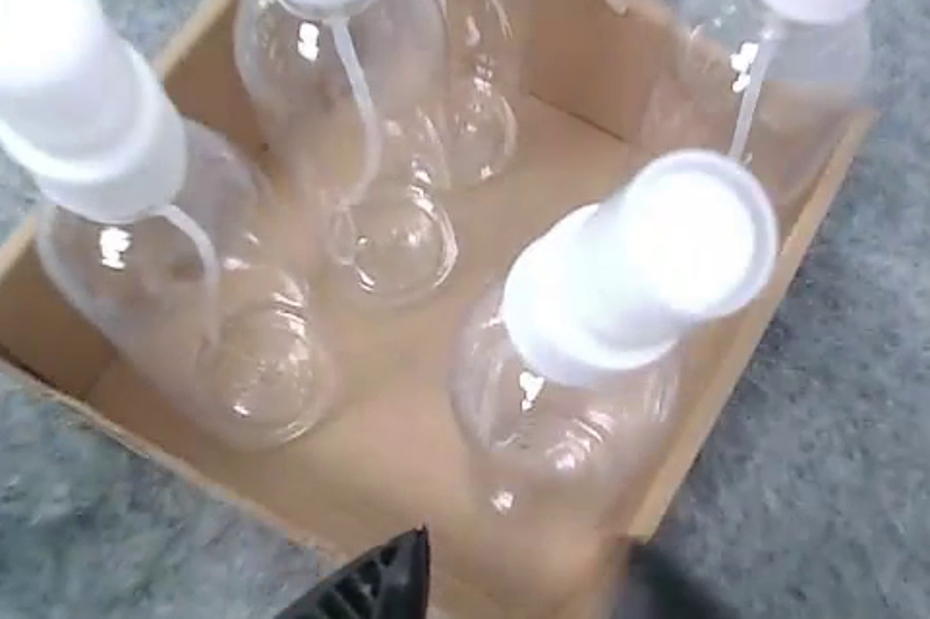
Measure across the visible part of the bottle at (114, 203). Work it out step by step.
Real size ≈ 3.7 cm
Endpoints: (43, 267), (202, 126)
Apparent size = sqrt((202 - 43)^2 + (267 - 126)^2) = 213 px
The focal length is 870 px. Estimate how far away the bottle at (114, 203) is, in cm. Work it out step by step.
Distance from the camera = focal length * real size / apparent size = 870 * 3.7 / 213 = 15.1 cm
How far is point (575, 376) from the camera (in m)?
0.13
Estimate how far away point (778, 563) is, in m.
0.23
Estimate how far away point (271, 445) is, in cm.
23.5
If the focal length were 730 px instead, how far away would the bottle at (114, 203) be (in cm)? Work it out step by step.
Distance from the camera = focal length * real size / apparent size = 730 * 3.7 / 213 = 12.7 cm
